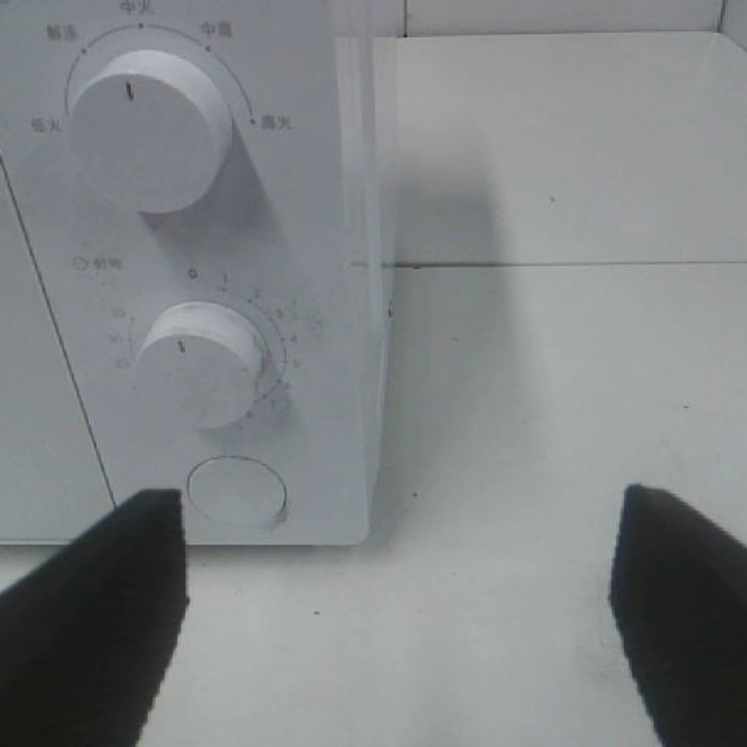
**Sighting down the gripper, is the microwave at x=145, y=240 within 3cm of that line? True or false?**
false

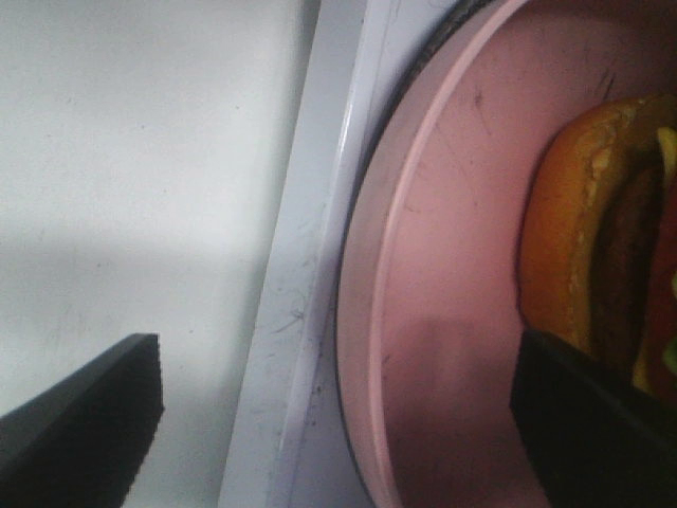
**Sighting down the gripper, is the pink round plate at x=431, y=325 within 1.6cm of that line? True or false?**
false

